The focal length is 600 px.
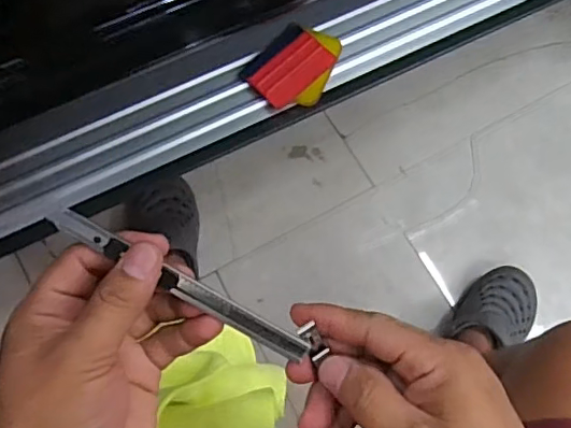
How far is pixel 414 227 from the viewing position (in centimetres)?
104.9

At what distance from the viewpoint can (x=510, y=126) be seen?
44.28 inches

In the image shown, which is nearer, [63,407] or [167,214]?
[63,407]

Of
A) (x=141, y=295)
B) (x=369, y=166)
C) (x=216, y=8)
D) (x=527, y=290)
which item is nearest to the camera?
(x=141, y=295)

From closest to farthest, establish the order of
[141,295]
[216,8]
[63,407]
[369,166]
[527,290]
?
[63,407] < [141,295] < [216,8] < [527,290] < [369,166]

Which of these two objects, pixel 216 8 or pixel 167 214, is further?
pixel 167 214

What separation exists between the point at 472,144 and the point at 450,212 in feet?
0.464

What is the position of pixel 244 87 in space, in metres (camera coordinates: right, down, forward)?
(-0.048, -0.150, 0.725)

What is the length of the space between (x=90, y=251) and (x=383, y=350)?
14.3 cm

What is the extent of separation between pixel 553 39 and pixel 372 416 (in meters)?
1.147

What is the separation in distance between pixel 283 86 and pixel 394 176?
1.351 ft

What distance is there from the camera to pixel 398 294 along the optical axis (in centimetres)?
103.9

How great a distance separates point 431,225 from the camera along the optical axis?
1049 mm

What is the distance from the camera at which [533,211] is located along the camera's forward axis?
41.67 inches

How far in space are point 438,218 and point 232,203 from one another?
36.1cm

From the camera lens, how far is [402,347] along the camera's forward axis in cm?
26.4

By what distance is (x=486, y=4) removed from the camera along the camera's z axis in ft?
2.610

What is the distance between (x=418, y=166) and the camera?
3.527 ft

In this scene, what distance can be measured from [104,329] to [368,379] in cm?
11.8

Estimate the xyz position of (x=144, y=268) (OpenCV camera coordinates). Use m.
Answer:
(-0.063, 0.024, 0.267)

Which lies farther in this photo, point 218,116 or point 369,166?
point 369,166

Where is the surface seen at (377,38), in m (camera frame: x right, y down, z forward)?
(0.116, -0.219, 0.762)

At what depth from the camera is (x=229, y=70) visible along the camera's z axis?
28.12 inches
